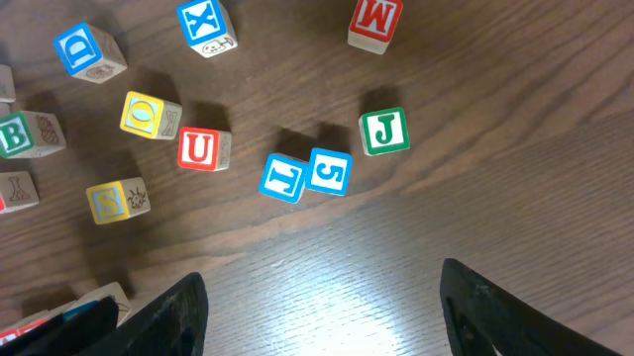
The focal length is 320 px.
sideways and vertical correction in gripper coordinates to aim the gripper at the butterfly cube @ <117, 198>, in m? To line the gripper up with the butterfly cube @ <117, 198> in its own frame, it should move 0.153 metres left and 0.047 metres down.
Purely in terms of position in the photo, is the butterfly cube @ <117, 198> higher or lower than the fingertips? The butterfly cube @ <117, 198> is higher in the photo.
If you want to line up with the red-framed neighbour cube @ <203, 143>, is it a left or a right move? Hmm, left.
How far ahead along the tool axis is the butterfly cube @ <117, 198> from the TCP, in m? About 0.145 metres.
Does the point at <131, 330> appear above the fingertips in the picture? No.
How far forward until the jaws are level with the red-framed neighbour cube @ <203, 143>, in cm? Roughly 15.4 centimetres.
